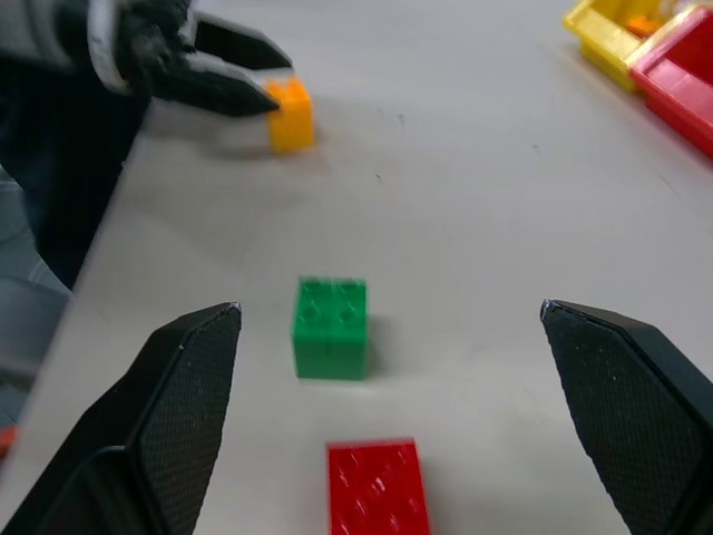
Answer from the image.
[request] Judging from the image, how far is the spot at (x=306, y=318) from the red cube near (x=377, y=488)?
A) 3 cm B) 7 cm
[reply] B
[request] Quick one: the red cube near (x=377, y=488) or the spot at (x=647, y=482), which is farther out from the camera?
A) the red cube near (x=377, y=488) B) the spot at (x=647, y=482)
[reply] A
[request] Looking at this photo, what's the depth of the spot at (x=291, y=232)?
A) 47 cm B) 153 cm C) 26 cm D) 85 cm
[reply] C
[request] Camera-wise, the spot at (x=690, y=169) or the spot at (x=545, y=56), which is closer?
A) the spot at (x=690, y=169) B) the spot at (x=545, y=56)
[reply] A
